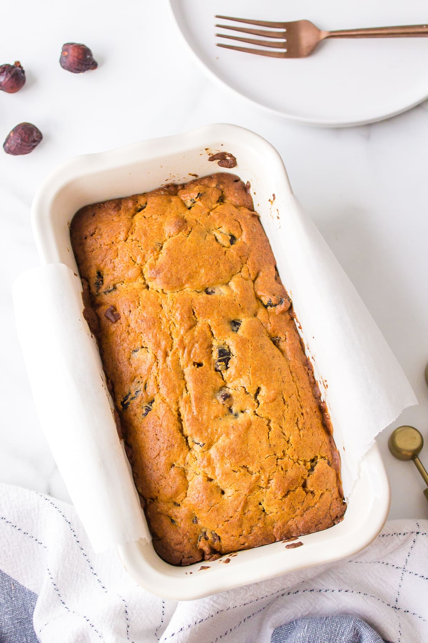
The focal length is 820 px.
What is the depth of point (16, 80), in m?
0.51
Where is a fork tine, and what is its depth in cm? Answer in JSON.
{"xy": [255, 51], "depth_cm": 50.8}
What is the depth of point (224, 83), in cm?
50.2
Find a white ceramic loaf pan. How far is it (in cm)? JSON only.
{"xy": [263, 183], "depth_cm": 46.5}
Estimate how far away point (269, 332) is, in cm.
45.6
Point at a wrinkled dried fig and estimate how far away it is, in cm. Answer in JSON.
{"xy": [77, 58], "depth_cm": 50.6}
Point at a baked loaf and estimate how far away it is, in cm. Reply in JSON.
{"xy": [205, 369], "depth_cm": 44.2}
